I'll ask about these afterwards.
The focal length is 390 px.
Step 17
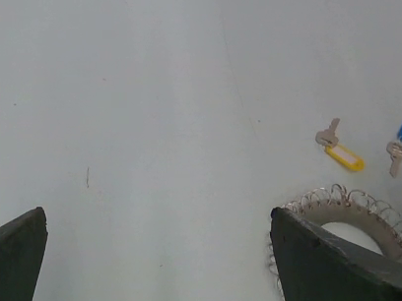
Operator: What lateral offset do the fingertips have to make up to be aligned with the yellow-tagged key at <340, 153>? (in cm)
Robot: 22 centimetres right
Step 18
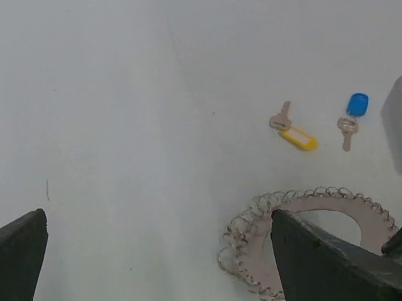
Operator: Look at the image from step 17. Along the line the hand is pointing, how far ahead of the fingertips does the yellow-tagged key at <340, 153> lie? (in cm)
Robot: 23 centimetres
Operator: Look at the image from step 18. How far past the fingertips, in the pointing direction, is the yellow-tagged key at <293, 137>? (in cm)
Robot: 25 centimetres
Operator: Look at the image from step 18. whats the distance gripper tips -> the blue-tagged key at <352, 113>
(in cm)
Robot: 44 centimetres
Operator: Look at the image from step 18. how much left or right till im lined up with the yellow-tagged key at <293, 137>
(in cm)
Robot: 17 centimetres right
